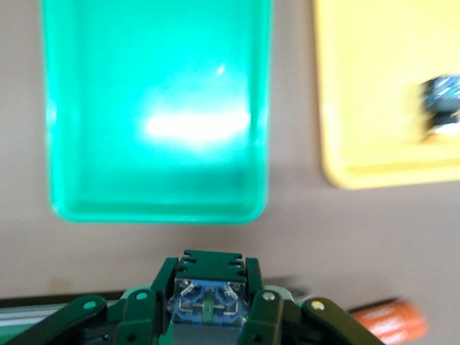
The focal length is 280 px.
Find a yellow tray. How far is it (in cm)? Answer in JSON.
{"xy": [373, 94], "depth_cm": 34.8}
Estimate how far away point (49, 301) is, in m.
0.358
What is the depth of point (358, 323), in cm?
9.9
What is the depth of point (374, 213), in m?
0.365
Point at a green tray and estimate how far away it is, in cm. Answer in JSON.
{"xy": [154, 108], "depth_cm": 34.0}
